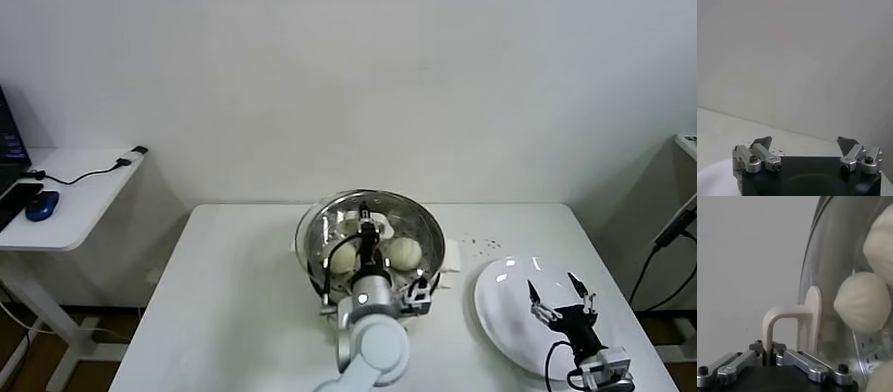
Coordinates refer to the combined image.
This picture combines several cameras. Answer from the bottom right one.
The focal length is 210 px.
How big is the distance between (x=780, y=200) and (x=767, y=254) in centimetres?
12.1

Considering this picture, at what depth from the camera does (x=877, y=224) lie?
7.99 inches

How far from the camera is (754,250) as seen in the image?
49.8 centimetres

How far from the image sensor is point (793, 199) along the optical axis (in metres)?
0.487

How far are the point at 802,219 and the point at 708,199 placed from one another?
0.707 ft

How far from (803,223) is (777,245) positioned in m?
0.077

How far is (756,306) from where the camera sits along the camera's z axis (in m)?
0.523

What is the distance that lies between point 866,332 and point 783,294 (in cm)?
27.8

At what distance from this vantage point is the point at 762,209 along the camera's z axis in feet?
1.570

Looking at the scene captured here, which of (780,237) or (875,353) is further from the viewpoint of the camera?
(780,237)

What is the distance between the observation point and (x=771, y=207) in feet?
1.581

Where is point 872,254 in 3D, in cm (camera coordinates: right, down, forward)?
(6.7, -3.5, 20.7)

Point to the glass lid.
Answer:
(830, 253)

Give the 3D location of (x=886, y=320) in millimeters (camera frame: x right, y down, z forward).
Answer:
(104, 31, 269)

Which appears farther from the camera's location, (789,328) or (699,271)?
(789,328)

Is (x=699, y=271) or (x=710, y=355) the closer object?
(x=699, y=271)

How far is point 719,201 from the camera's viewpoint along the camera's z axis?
453mm

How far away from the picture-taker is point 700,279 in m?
0.481
